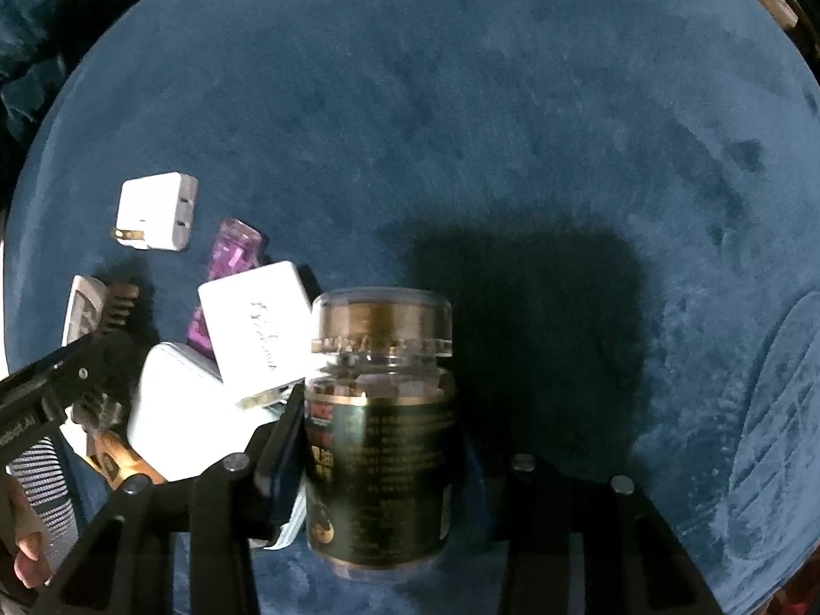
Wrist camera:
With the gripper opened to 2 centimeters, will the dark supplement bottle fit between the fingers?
no
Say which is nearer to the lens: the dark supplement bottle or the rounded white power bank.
dark supplement bottle
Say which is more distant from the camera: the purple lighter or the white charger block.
purple lighter
